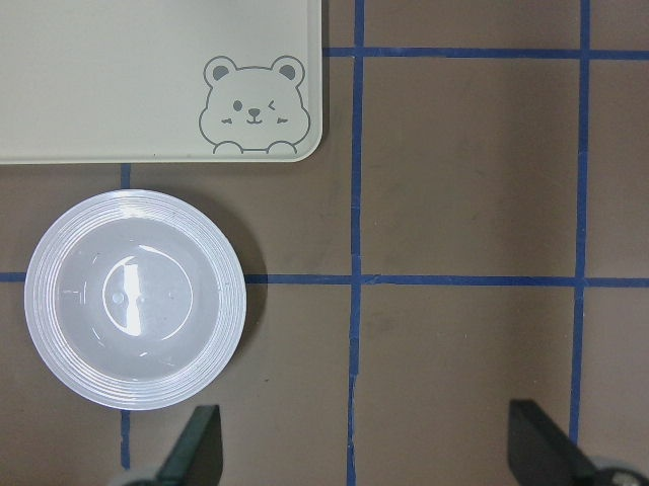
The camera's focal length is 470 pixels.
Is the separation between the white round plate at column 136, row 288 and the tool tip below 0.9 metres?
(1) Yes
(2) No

1

